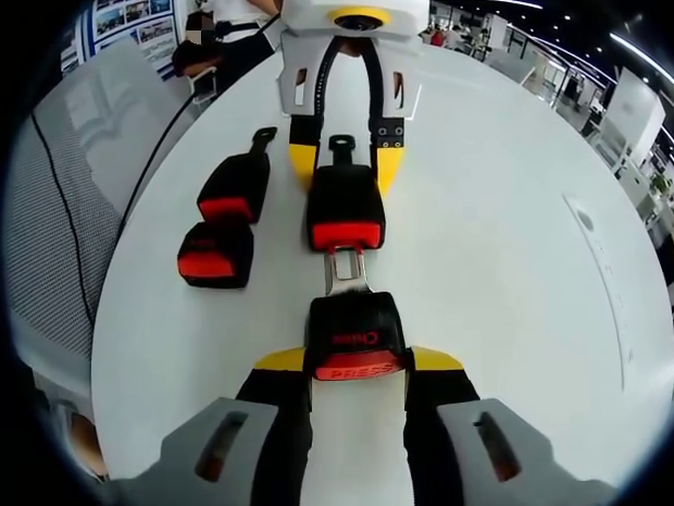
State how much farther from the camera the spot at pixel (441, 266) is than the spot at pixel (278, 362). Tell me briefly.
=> Close to 7.0 cm.
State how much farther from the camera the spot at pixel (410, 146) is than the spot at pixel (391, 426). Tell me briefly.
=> Close to 13.4 cm.
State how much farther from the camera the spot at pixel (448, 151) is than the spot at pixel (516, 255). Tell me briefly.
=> Close to 7.4 cm.
